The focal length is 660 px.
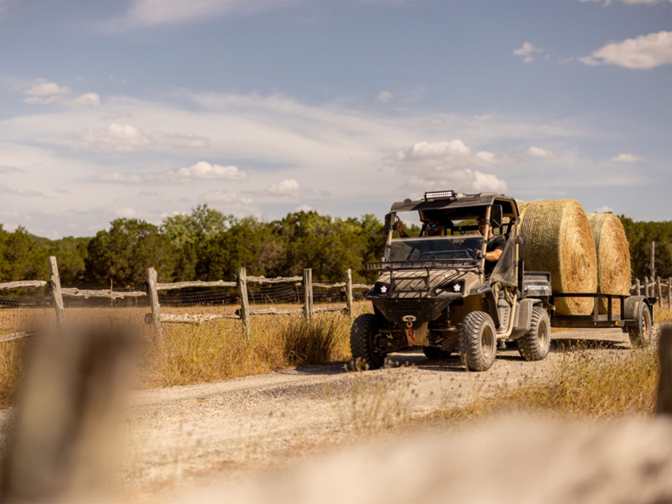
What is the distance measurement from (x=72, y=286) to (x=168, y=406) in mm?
40081

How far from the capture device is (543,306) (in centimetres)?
1250

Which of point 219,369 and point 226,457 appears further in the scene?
point 219,369

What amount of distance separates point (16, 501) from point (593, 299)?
1220 centimetres

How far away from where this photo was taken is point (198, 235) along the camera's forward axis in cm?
7775

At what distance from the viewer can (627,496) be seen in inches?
159

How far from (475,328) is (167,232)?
70.6 m

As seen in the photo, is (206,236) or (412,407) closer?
(412,407)

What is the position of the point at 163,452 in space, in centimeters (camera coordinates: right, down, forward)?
(-136, 157, 521)

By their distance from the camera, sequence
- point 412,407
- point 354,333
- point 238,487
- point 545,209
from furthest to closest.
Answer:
point 545,209
point 354,333
point 412,407
point 238,487

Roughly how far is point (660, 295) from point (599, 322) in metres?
19.4

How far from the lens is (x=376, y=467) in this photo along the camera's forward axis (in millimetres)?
4301

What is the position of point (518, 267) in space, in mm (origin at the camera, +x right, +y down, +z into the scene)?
(3090, 258, 11242)

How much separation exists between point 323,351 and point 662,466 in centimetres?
806

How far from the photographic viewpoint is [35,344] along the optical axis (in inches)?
115

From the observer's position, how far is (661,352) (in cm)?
457

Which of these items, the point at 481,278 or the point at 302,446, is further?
the point at 481,278

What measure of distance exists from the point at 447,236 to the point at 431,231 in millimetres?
801

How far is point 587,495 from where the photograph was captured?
3984mm

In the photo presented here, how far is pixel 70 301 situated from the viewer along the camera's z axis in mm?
10961

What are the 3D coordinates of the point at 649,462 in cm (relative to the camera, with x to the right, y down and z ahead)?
(196, 132, 415)

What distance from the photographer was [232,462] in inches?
195

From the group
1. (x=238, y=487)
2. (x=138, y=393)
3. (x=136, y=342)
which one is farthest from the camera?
(x=138, y=393)
